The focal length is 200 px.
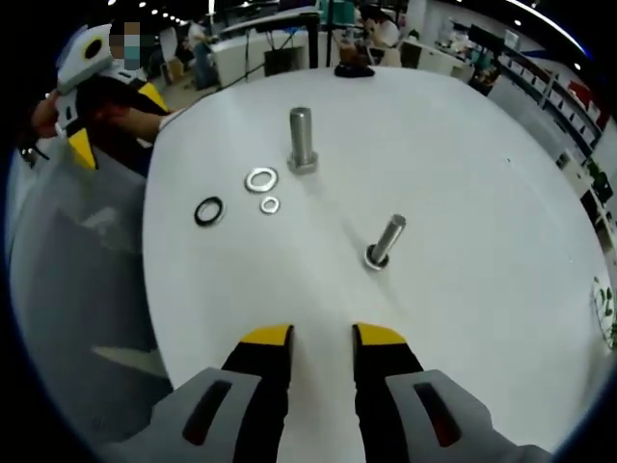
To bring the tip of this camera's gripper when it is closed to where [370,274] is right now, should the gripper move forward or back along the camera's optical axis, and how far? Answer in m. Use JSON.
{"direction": "forward", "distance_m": 0.026}

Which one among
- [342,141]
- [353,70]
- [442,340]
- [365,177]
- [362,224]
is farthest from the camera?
[353,70]

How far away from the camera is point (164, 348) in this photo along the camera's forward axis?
0.118m

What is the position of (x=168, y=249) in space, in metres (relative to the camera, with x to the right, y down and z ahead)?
(-0.145, 0.013, 0.164)

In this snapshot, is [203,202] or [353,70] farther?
[353,70]

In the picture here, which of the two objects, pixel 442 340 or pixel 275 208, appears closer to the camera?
pixel 442 340

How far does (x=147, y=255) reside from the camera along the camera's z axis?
0.161 m

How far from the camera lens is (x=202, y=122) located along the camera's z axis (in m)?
0.281

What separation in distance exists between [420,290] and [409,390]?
111mm

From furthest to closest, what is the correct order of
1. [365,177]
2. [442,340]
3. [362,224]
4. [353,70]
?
[353,70]
[365,177]
[362,224]
[442,340]

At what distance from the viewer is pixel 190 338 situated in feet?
0.412

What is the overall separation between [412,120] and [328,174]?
0.687 ft

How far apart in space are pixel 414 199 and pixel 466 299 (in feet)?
0.363

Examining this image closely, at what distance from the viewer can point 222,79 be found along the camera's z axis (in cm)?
152.2

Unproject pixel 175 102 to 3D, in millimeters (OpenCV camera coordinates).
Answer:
(-2307, -2212, 2259)

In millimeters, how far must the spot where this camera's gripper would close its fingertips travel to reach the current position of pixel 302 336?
16

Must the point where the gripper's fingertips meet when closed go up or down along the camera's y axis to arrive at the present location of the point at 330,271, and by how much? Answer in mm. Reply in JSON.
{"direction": "up", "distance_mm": 35}

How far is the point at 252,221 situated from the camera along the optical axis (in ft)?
0.581

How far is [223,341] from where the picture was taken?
0.126m

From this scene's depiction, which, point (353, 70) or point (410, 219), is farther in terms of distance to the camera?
point (353, 70)

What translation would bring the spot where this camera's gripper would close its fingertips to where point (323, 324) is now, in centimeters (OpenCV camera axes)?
(0.2, 0.0, 0.9)

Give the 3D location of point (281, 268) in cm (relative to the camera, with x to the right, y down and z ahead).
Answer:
(-2.5, 2.5, 15.5)

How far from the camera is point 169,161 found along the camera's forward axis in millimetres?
233

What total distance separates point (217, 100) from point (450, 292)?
0.503 m

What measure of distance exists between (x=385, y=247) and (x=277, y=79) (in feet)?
1.532

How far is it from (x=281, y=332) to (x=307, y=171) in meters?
0.159

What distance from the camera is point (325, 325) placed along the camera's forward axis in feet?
0.439
